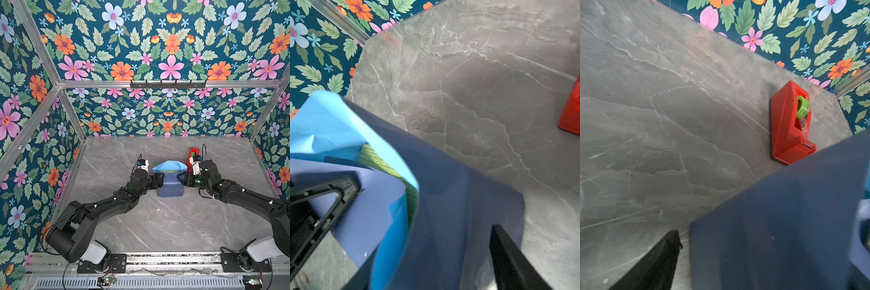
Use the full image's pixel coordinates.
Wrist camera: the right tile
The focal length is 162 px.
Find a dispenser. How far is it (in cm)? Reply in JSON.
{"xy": [789, 125], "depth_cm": 29.8}
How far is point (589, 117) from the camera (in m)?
0.176
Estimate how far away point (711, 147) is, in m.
0.246
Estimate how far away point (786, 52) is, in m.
0.500
